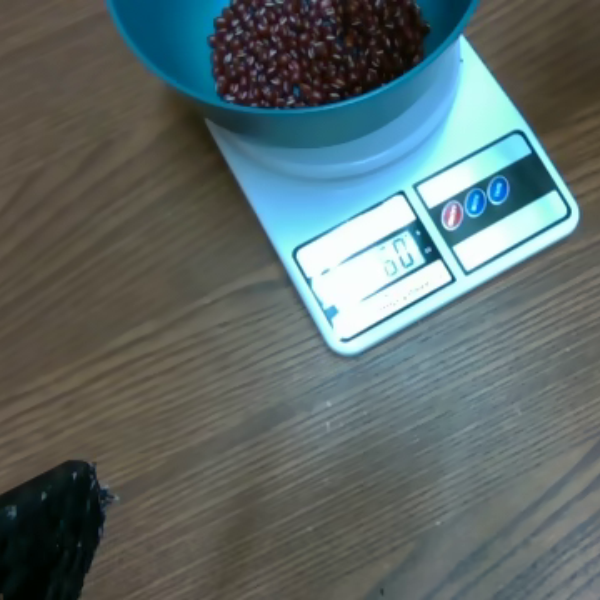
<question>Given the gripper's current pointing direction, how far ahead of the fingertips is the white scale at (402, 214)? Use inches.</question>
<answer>8.1 in</answer>
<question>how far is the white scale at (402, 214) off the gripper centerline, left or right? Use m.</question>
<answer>0.020 m to the right</answer>
